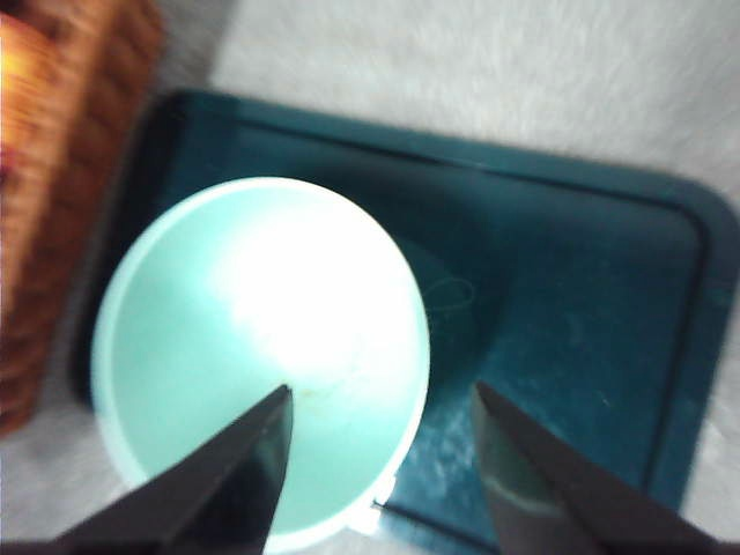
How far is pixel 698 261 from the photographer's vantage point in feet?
0.615

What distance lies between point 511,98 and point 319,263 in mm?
105

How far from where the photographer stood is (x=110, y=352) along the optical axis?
187 mm

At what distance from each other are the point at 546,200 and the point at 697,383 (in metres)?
0.084

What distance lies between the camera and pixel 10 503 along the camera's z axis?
26.4 centimetres

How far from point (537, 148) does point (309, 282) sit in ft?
0.359

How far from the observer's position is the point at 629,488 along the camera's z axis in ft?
0.254

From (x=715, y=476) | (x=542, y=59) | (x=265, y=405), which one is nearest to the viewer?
(x=265, y=405)

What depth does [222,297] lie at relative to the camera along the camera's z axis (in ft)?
0.720

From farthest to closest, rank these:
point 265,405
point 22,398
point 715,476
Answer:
point 22,398
point 715,476
point 265,405

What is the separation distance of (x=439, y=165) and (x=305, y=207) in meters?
0.063

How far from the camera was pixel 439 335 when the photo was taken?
0.693 feet

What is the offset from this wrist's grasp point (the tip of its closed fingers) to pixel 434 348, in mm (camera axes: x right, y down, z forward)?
(21, 0, 89)

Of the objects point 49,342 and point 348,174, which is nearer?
point 348,174

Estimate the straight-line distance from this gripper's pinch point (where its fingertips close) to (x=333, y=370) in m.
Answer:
0.100

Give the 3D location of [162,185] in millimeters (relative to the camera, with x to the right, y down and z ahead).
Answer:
(-106, -44, 255)

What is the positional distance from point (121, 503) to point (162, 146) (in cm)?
21.7

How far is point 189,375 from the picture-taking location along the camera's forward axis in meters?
0.210

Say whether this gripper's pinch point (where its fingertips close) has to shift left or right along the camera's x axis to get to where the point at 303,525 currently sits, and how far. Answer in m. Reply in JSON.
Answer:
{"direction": "left", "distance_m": 0.025}

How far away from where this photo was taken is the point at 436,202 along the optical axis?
216mm

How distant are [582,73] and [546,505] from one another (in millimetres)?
182

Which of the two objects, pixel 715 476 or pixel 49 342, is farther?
pixel 49 342

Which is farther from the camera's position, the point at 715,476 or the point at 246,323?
the point at 246,323

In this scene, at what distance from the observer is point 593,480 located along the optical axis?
80 mm

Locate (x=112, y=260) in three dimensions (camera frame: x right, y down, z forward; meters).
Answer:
(-0.132, -0.008, 0.260)

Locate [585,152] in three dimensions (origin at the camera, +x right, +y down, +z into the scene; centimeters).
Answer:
(8.1, -4.9, 20.5)

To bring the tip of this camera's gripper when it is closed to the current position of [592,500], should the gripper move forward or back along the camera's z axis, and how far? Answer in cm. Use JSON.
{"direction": "back", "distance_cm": 4.9}
